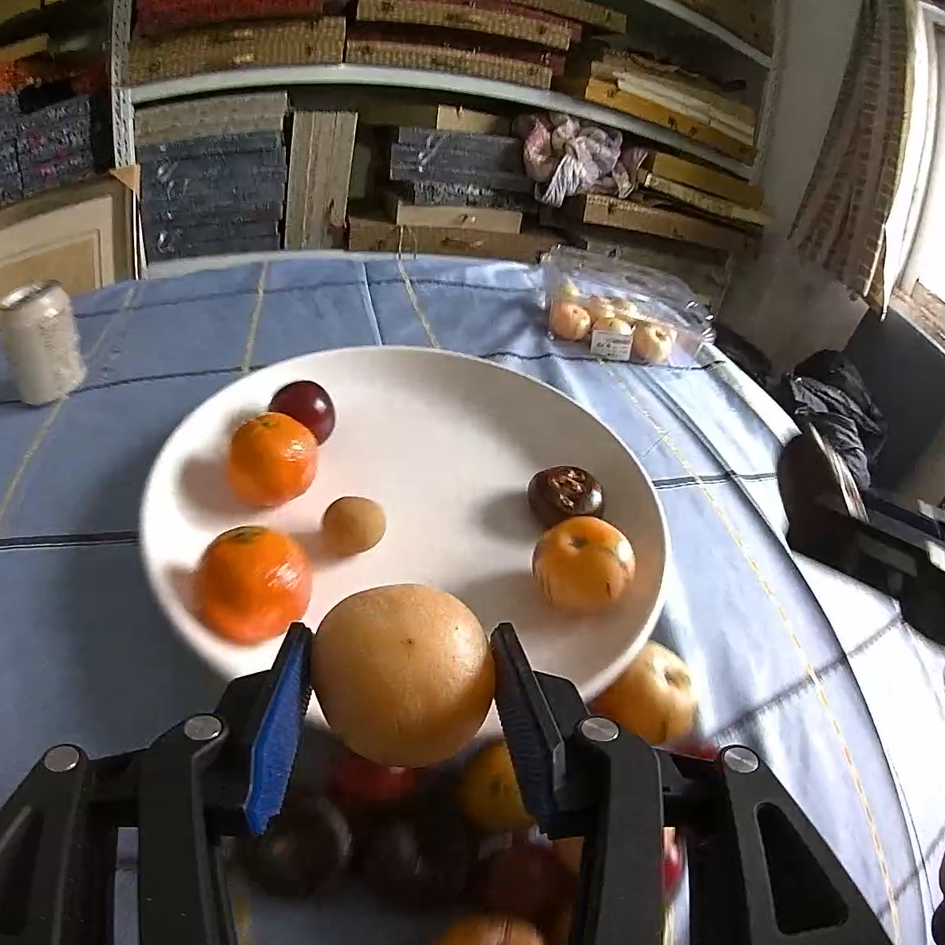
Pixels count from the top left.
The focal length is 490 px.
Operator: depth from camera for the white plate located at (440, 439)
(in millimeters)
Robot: 301 mm
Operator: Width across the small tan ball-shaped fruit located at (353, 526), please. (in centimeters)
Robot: 3.0 cm
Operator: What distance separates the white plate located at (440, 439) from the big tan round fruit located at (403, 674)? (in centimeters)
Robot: 21.6 cm
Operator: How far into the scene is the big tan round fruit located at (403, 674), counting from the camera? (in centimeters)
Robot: 10.1 cm
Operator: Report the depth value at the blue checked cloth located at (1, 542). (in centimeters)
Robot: 21.8 cm
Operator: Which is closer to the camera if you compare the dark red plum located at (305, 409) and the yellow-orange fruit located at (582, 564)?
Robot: The yellow-orange fruit
